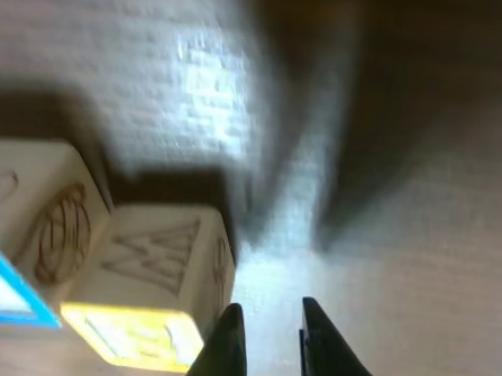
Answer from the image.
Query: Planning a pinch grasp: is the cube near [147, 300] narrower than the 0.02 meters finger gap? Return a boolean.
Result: false
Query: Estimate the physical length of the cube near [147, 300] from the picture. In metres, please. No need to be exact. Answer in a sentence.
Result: It comes to about 0.05 meters.
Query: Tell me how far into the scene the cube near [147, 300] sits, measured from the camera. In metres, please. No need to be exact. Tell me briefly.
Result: Approximately 0.07 meters.
